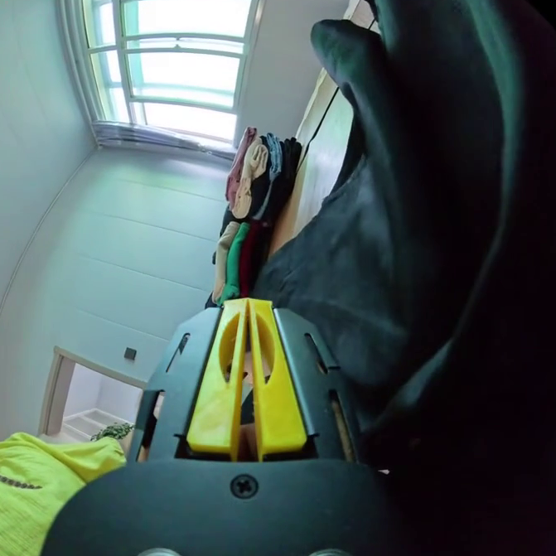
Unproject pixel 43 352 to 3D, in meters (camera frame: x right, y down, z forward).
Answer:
(-2.614, 0.725, 1.657)

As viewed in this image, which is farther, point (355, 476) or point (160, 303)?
point (160, 303)

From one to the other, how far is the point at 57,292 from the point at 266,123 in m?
2.961

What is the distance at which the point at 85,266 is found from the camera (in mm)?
2057

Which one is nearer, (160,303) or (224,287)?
(224,287)

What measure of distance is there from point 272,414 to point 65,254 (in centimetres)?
320.7

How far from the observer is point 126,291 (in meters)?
2.071

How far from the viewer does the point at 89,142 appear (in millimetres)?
2458

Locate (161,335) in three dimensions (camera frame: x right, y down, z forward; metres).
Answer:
(-1.121, 0.526, 2.003)

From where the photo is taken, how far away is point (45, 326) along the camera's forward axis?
1.744 meters

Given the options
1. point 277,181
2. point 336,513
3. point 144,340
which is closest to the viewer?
point 336,513

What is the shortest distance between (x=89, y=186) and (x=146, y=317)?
2105 mm

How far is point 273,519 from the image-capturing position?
0.104 ft

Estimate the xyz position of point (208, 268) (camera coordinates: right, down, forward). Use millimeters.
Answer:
(-711, -106, 2331)

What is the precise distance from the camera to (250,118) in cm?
221.5

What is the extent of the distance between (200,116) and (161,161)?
2.580 ft

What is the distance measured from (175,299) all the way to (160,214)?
105.5 cm

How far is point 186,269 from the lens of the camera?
7.482ft

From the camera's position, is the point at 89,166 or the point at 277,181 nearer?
the point at 277,181

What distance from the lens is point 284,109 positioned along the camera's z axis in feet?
6.713

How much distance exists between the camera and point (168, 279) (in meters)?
2.207

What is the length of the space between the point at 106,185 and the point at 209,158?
1.402m

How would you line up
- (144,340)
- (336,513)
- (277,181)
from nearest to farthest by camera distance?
(336,513) < (277,181) < (144,340)
